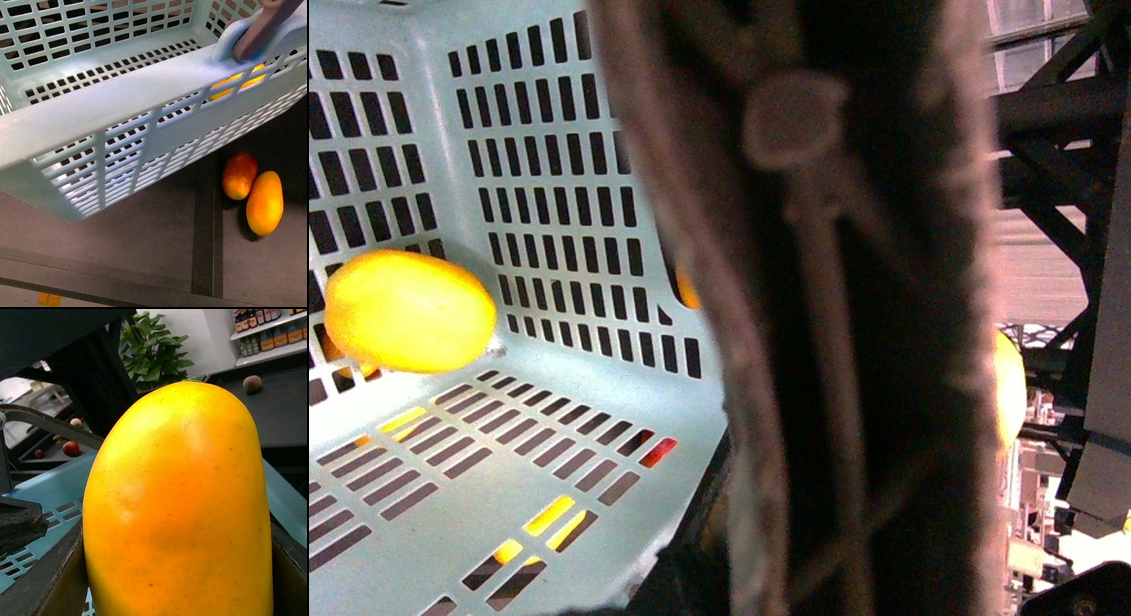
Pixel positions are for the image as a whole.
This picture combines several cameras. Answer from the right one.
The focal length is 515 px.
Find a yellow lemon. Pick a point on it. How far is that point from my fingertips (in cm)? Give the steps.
Where the fingertips would meet: pixel (763, 423), depth ≈ 10.2 cm
Yellow lemon: pixel (405, 309), depth ≈ 25.1 cm
Ahead = object depth - fingertip depth = 25.1 - 10.2 = 14.9 cm
Right of the fingertips ≈ -16.3 cm
Down from the fingertips ≈ -2.4 cm
Distance = √(ahead² + right² + down²) = √(14.9² + (-16.3)² + (-2.4)²) = 22.2 cm
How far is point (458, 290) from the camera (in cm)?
26.8
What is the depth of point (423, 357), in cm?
26.2
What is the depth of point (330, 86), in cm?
24.5
